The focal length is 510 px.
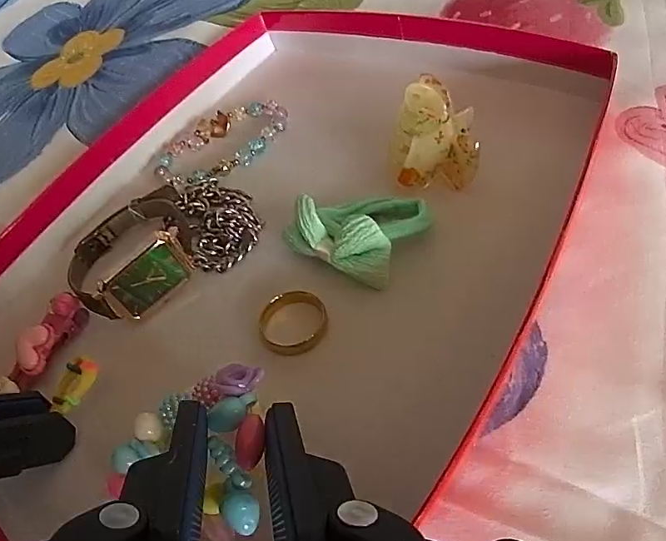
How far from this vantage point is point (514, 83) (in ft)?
0.73

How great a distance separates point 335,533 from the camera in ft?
0.24

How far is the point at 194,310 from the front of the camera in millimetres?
183

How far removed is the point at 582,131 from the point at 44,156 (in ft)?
0.95

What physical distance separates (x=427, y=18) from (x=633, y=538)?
234 mm

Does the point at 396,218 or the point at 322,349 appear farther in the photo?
the point at 396,218

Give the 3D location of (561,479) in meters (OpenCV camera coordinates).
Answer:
(0.065, 0.055, 0.122)

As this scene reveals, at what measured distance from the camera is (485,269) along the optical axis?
0.17 m

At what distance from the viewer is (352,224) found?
16.6 cm

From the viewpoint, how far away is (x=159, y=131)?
0.838 feet

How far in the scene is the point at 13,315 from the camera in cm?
19.9

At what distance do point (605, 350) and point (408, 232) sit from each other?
0.250 feet

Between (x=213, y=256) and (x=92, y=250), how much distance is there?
63 mm

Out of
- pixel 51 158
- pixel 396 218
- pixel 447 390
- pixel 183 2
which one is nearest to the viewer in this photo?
pixel 447 390

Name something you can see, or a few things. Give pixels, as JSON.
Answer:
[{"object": "colourful bead bracelet", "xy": [228, 464]}, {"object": "red-rimmed tray", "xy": [528, 294]}]

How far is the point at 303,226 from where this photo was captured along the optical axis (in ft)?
0.57

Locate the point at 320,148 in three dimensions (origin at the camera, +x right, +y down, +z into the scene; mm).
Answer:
(-4, -55, 226)

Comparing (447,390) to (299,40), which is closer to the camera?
(447,390)
